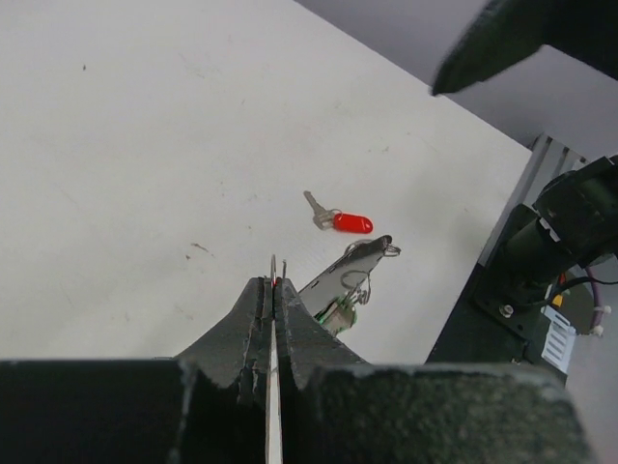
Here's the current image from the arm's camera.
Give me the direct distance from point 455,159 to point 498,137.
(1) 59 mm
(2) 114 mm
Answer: 2
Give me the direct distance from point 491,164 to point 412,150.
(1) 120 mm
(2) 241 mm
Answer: 1
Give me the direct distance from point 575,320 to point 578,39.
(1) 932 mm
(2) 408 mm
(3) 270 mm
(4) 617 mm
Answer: 2
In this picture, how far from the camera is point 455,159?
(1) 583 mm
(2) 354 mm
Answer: 1
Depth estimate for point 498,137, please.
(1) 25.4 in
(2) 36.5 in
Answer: 1
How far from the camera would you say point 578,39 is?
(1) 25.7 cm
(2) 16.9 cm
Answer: 2
